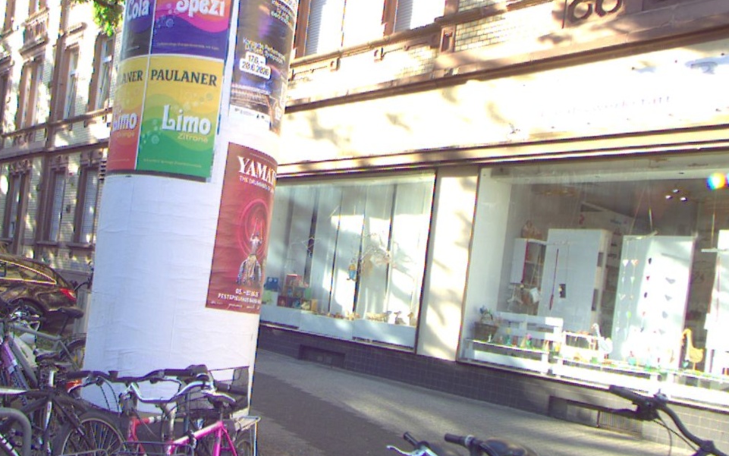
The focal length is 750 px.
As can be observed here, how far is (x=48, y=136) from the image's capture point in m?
22.8

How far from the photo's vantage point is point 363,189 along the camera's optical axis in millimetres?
13468

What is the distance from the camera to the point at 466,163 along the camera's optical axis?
36.4 feet

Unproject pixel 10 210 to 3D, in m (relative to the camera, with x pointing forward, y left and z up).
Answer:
(24.85, 12.41, 0.68)

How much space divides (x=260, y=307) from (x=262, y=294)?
12 cm

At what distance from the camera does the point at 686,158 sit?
369 inches

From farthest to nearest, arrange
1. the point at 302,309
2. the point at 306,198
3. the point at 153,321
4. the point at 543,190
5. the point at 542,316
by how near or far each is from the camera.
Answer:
the point at 306,198 > the point at 302,309 > the point at 543,190 > the point at 542,316 > the point at 153,321

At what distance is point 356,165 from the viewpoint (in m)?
12.6

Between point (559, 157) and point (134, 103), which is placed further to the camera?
point (559, 157)

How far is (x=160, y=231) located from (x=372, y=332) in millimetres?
7072

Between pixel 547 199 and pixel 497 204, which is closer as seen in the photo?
pixel 497 204

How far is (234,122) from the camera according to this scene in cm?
560

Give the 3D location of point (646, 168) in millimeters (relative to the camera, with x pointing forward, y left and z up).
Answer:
(10917, -3688, 730)

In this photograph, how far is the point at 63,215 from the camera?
21.6m

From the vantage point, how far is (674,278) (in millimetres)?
10037

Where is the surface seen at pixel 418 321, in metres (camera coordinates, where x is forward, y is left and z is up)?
(11.82, -0.80, -1.39)

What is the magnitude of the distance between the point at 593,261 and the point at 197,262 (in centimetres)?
676

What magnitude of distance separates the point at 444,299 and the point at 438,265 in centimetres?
48

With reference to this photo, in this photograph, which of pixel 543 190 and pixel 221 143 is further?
pixel 543 190

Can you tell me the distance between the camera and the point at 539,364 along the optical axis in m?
10.1

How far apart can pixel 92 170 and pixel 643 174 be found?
15733mm

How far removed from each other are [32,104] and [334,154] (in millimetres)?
15737

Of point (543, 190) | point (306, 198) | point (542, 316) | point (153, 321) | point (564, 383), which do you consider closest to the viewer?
point (153, 321)
